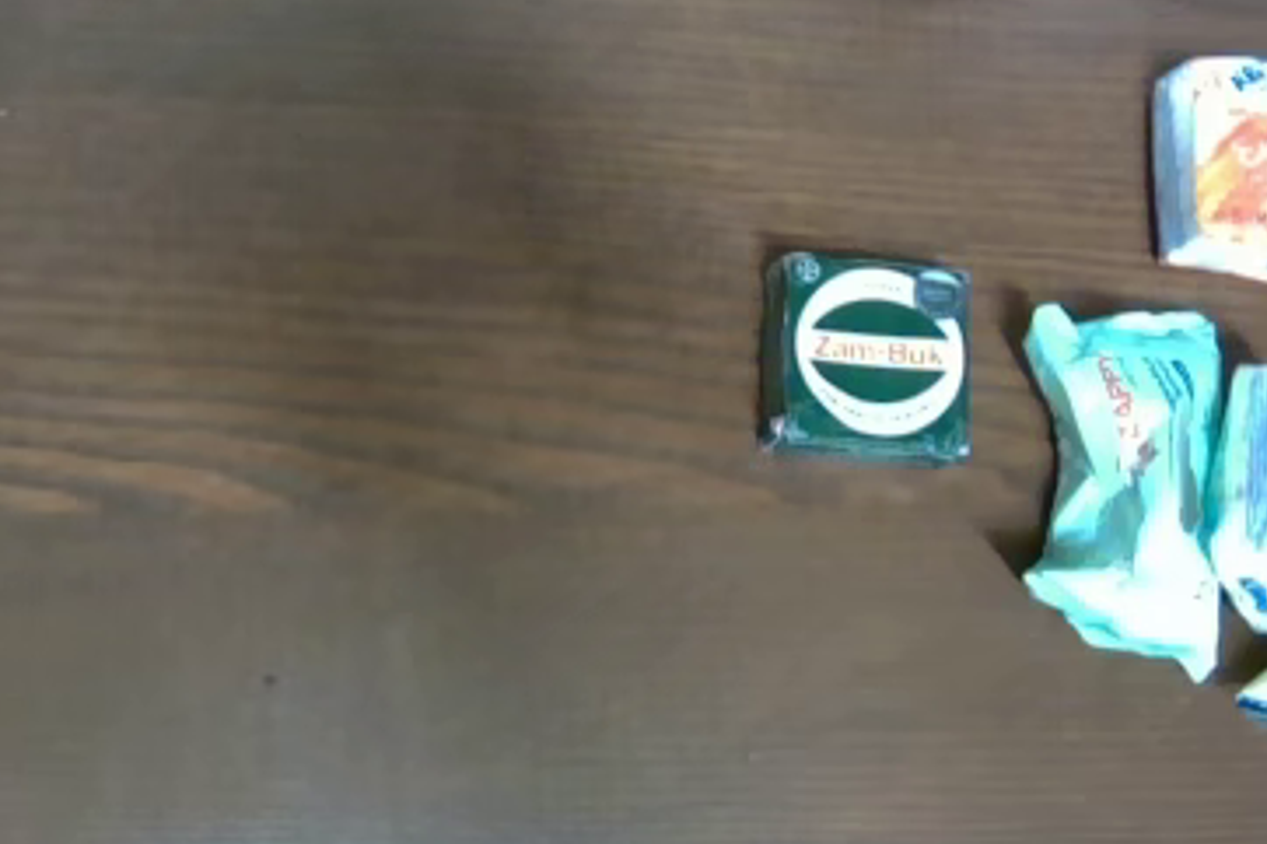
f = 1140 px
With the gripper opened to 10cm, will the dark green ointment box at (862, 313) fit between the fingers? Format: JSON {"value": true}
